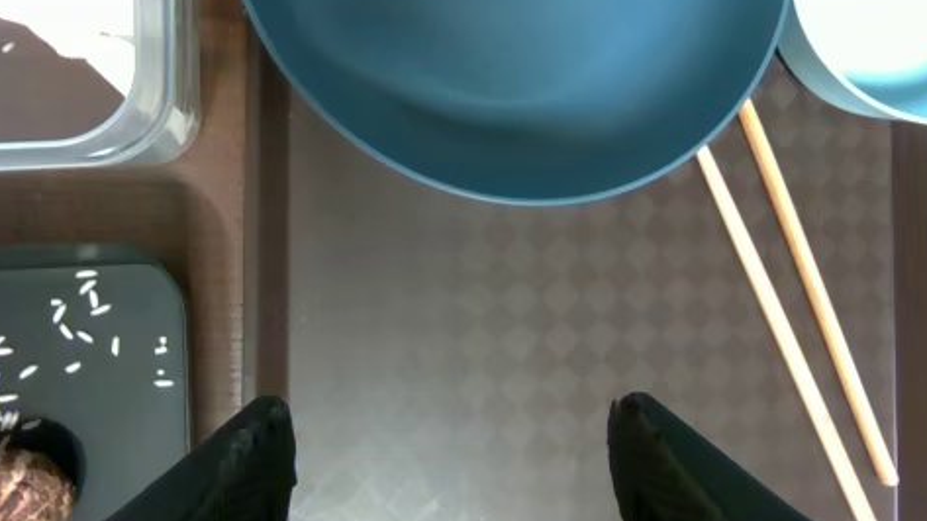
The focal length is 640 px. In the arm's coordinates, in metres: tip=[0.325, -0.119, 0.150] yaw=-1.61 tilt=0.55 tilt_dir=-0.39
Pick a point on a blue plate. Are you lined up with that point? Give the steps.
Blue plate: pixel (516, 2)
Where the gripper would land: (367, 312)
Offset right in the image ≈ 0.059 m
Offset up in the image ≈ 0.125 m
Image right, in the arm's axes = (cos(yaw), sin(yaw)) = (cos(-1.61), sin(-1.61)) = (-0.039, -0.999)
Image up, in the arm's axes = (-sin(yaw), cos(yaw)) = (0.999, -0.039)
Move = offset right × image right + offset up × image up = 0.059 × (-0.039, -0.999) + 0.125 × (0.999, -0.039) = (0.123, -0.064) m
Target = tip + move = (0.325, -0.119) + (0.123, -0.064) = (0.448, -0.183) m
Distance to move = √(0.123² + (-0.064)²) = 0.139 m
Lined up (within 0.02 m)? 0.139 ≥ 0.02, so no
